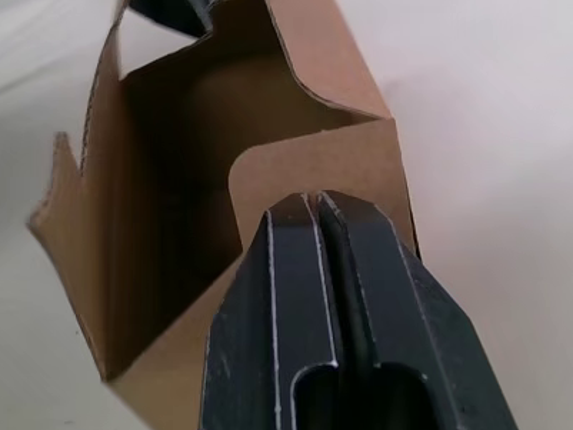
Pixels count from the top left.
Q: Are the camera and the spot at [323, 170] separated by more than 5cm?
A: yes
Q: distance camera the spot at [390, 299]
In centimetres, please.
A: about 6.6cm
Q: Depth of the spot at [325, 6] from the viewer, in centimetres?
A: about 13.2cm
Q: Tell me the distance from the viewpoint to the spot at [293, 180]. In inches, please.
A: about 4.1in
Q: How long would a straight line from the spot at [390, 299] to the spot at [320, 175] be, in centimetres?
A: about 4.3cm
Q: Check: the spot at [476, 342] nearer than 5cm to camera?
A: no
